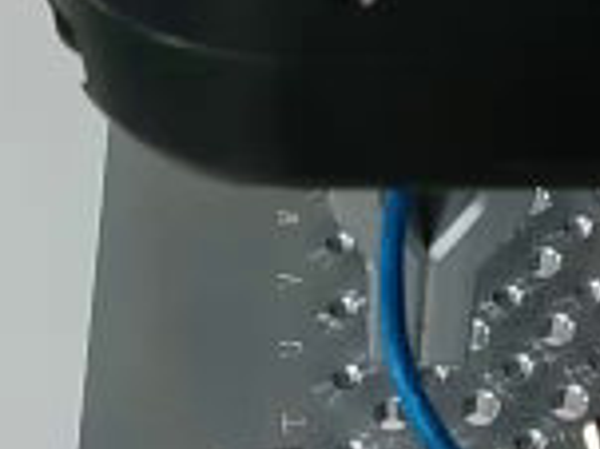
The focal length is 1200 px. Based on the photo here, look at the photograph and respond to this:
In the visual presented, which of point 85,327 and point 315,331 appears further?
point 85,327

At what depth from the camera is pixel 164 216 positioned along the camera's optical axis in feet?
1.039

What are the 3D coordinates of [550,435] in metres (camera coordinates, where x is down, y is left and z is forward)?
(0.047, -0.056, 0.267)

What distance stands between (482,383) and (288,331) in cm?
4.9

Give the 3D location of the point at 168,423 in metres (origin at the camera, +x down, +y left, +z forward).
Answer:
(0.046, 0.030, 0.278)

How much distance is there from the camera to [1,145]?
14.58 inches

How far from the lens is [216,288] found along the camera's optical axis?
0.301m

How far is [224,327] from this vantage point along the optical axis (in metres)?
0.293

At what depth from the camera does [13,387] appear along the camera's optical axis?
309 millimetres

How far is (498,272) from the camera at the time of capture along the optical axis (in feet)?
0.973

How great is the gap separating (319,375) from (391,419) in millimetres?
20

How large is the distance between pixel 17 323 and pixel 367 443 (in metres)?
0.107

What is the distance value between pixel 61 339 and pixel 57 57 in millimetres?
113

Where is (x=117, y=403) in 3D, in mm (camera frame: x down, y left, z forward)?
(42, 43, 283)

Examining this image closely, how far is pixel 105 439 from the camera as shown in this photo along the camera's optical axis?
0.278 m

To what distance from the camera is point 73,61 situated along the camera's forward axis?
1.281ft

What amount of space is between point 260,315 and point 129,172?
0.200ft

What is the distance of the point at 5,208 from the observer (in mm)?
353

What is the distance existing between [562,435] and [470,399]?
22 millimetres
